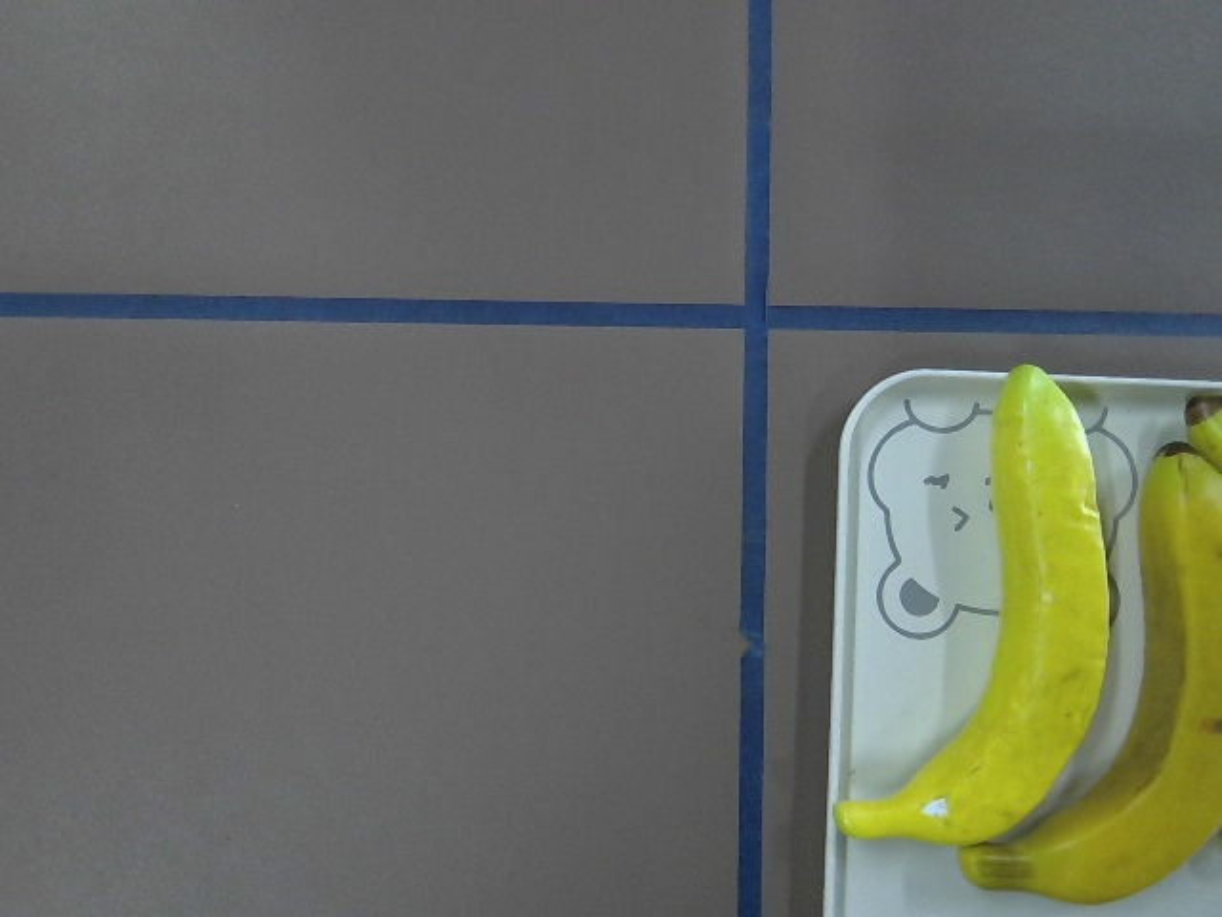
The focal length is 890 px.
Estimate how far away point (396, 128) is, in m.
0.366
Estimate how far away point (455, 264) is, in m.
0.366
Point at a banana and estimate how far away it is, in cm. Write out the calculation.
Position in the image: (995, 772)
Edges: (932, 841), (1088, 451)
Span in the image = √((1088 − 932)² + (841 − 451)²) = 420 px
Actual span ≈ 16.1 cm
Depth = focal length × actual span / span in the image = 890 × 16.1 / 420 = 34.1 cm
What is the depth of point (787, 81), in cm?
37.0
